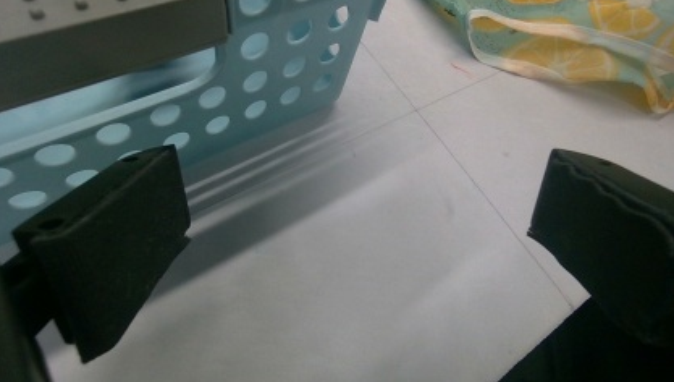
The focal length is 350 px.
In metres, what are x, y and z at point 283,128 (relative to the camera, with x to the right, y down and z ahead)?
(-0.023, -0.027, 0.154)

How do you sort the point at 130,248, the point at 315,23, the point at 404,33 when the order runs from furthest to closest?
the point at 404,33
the point at 315,23
the point at 130,248

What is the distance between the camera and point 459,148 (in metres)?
0.17

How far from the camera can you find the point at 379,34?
0.622 ft

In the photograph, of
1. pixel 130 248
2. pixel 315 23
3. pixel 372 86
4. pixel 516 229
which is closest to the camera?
pixel 130 248

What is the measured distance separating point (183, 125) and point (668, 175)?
231 mm

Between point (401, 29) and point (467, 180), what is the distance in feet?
0.31

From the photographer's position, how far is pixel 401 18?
198 mm

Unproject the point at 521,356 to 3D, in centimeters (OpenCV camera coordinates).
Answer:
(6.8, 6.1, 12.8)

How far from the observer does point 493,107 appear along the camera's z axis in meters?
0.18

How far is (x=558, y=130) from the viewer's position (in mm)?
181

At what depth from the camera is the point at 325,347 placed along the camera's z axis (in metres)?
0.12

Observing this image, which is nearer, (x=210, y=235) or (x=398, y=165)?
(x=210, y=235)

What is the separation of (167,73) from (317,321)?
0.404 feet

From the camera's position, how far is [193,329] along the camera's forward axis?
0.377 feet

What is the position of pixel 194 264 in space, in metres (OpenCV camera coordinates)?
(-0.051, 0.026, 0.124)

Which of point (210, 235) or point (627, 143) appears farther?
point (627, 143)

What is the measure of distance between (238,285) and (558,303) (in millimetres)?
125

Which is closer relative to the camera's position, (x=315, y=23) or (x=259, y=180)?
(x=315, y=23)

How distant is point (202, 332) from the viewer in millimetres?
115

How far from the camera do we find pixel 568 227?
0.07 m

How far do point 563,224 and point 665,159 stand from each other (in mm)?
168

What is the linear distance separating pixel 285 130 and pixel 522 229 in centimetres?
11.2
